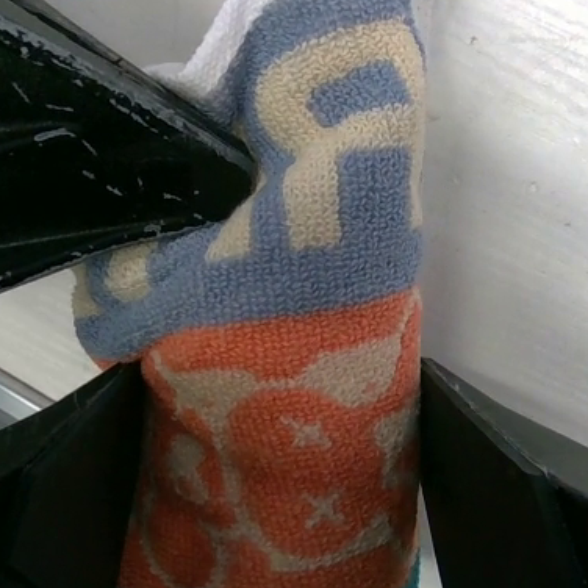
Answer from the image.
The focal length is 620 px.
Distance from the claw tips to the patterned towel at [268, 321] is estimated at 4.1 centimetres.
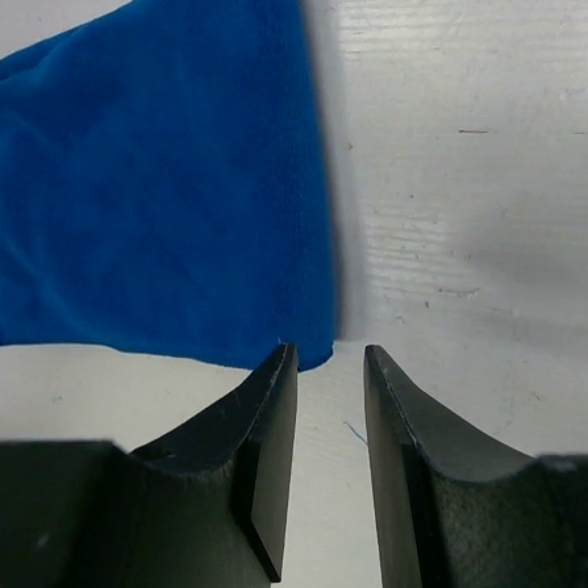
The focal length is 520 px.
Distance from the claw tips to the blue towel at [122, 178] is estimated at 16.5 centimetres.
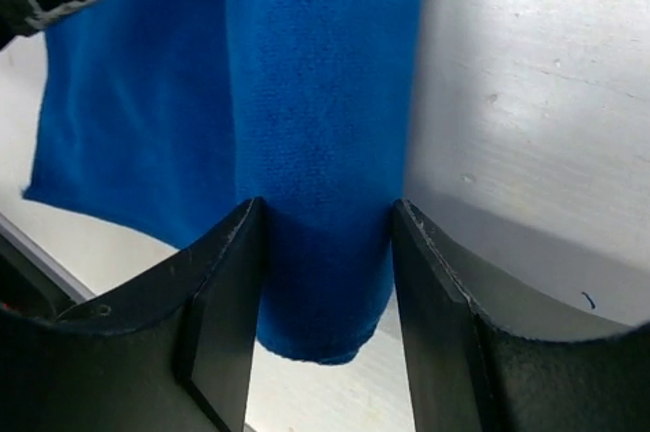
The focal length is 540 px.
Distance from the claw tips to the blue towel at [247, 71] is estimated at 4.5 centimetres.
